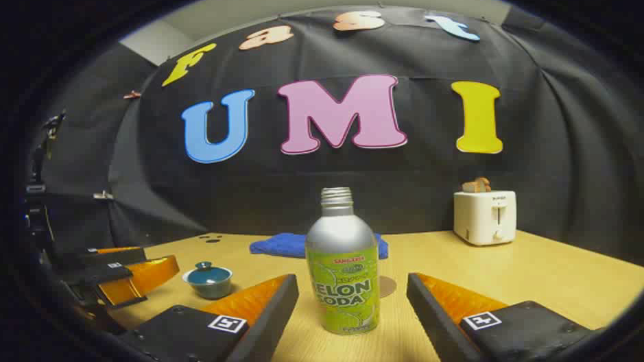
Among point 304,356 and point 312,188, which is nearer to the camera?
point 304,356

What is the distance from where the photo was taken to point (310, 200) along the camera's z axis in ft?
2.235

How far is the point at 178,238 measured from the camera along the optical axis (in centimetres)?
63.8

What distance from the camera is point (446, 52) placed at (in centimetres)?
56.5

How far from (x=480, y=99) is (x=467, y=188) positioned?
1.162ft

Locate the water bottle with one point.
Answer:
[343, 268]

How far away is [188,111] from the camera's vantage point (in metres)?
0.671

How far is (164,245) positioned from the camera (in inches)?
23.60

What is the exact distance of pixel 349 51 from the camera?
24.56 inches

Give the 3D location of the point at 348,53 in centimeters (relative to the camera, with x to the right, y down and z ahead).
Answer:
(7.3, -49.4, 62.5)

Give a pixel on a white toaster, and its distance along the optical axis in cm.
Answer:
(484, 216), 44.1 cm

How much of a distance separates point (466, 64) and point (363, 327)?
0.888m

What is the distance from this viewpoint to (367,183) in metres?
0.654

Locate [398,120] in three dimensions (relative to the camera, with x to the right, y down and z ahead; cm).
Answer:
(22.7, -21.4, 61.3)

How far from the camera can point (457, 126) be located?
22.85 inches

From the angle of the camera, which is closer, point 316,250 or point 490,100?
point 316,250

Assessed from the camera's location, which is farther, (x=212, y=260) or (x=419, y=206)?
(x=419, y=206)

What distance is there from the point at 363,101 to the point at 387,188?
1.033 ft

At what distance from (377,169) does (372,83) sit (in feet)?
1.011
